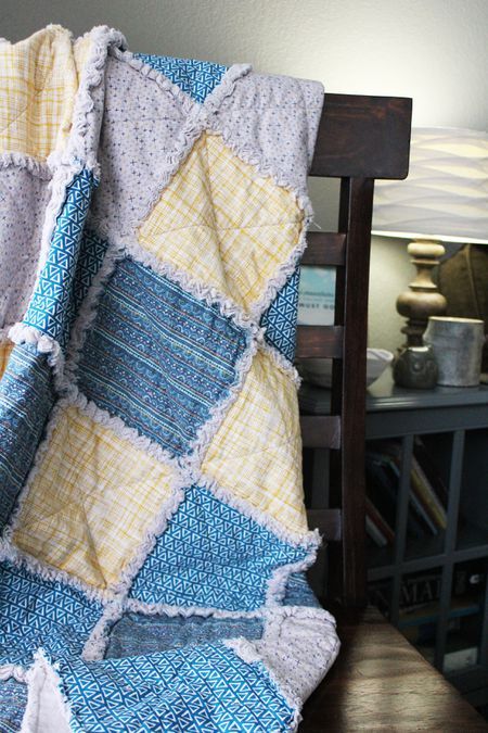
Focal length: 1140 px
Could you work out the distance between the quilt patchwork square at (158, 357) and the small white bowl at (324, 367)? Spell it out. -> sixty centimetres
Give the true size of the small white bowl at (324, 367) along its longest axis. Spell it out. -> fifteen centimetres
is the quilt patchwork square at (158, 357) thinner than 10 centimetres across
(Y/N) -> N
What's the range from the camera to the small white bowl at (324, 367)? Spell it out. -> one hundred seventy-seven centimetres
